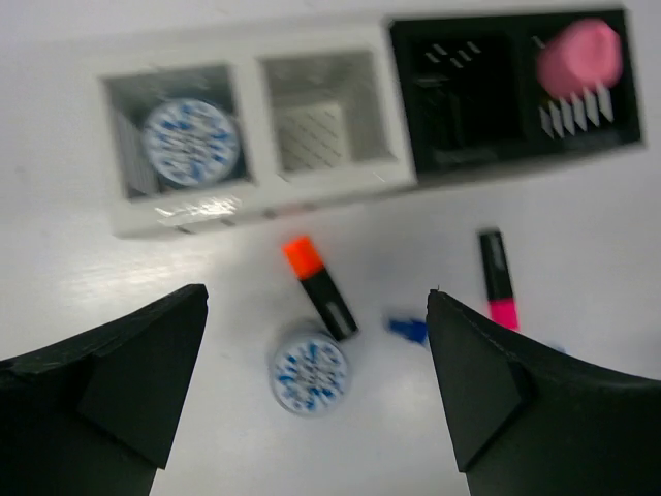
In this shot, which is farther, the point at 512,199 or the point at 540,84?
the point at 512,199

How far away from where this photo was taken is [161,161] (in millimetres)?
239

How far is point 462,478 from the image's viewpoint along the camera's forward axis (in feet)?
0.353

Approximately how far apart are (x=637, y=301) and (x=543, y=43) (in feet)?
1.063

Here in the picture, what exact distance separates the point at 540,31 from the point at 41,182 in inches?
16.15

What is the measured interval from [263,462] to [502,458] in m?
0.341

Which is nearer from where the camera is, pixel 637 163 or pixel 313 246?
pixel 313 246

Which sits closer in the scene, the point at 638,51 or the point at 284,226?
the point at 284,226

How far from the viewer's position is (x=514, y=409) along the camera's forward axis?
0.254 feet

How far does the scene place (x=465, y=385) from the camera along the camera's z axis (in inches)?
4.16

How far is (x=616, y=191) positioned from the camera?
1.468 ft

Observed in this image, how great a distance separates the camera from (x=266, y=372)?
37.4cm

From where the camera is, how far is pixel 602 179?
0.444 m

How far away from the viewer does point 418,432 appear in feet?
1.316

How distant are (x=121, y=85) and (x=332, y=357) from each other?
233 millimetres

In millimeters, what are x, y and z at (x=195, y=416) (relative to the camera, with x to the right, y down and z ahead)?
(-121, 148, 362)

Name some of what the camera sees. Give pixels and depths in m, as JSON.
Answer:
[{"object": "pink capped cylinder", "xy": [580, 57], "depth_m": 0.269}]

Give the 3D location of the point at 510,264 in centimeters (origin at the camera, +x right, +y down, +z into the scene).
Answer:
(18.8, 1.3, 42.2)
